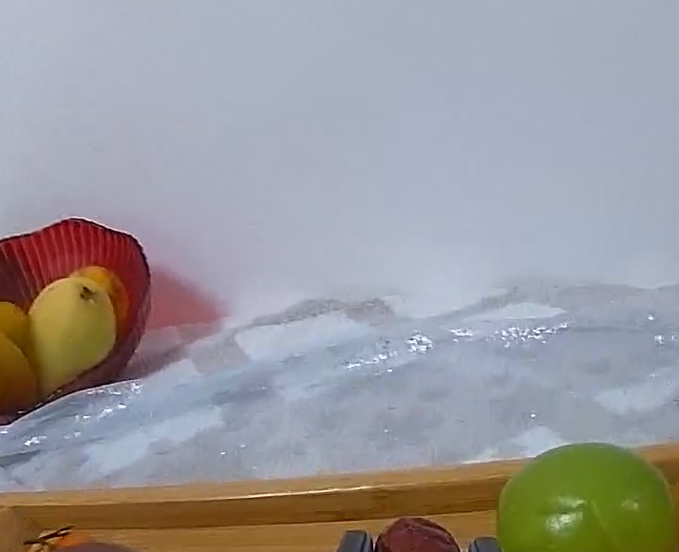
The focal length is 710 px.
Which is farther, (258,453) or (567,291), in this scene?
(567,291)

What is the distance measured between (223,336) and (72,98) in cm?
28.9

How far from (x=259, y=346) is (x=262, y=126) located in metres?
0.199

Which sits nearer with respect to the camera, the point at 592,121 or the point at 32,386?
the point at 32,386

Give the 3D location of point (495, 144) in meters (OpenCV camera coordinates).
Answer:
(0.126, -0.110, 0.569)

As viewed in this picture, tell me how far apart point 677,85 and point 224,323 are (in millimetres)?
452

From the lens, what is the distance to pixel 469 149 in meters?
0.576

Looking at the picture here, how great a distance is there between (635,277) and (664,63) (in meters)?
0.187

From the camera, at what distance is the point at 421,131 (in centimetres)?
58.1

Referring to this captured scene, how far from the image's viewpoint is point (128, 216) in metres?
0.680

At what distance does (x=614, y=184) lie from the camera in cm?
55.2

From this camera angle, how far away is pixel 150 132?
645 mm

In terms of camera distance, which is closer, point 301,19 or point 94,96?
point 301,19

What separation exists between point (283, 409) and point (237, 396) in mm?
44

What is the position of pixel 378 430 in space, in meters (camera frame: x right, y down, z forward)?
(0.020, 0.083, 0.373)

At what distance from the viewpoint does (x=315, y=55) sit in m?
0.582

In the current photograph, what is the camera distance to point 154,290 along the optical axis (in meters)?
0.701

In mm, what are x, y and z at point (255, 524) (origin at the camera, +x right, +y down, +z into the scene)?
(-38, 107, 295)

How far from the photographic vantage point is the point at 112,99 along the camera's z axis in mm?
642

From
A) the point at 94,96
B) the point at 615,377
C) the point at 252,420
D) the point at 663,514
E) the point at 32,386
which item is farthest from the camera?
the point at 94,96

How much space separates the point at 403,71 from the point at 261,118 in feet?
0.429

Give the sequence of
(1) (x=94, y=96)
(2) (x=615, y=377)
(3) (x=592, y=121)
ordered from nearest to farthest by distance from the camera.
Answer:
(2) (x=615, y=377), (3) (x=592, y=121), (1) (x=94, y=96)

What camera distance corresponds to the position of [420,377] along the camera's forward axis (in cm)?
42.1
